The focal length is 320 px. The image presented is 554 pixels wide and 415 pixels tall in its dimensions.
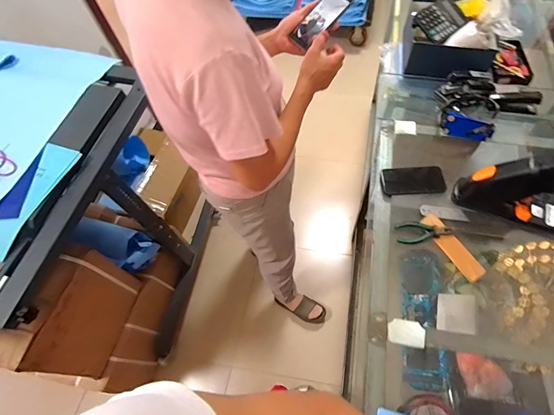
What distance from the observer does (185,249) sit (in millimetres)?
1511

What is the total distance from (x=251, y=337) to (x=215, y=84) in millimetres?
1361

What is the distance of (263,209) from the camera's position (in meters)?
0.908

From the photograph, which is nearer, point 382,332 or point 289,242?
point 382,332

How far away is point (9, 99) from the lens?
43.79 inches

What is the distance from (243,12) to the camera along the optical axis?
239.8 cm

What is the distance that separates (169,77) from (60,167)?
0.528 m

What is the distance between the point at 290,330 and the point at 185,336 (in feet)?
1.967

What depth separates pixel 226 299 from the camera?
1.720 metres

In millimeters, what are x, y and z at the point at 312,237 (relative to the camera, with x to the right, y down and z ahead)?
(218, 176, 1860)

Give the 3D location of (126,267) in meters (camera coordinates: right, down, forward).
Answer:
(-0.566, 0.231, 1.276)

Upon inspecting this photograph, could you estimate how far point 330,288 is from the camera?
159.6 cm

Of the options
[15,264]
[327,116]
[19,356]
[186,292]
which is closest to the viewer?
[15,264]

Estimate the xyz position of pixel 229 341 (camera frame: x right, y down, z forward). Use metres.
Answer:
(-0.231, 0.682, 1.634)

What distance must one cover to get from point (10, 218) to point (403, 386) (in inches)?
58.02

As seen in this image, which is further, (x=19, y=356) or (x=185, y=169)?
(x=185, y=169)

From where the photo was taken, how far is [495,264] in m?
1.376

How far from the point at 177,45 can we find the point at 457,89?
862mm

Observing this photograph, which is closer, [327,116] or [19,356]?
[19,356]

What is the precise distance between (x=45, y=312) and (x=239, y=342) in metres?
0.892

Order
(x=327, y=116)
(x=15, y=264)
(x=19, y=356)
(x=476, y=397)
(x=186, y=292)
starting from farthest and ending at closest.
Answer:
(x=327, y=116) → (x=186, y=292) → (x=476, y=397) → (x=19, y=356) → (x=15, y=264)

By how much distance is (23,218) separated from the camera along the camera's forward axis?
831 millimetres

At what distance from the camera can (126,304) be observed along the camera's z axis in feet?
4.039
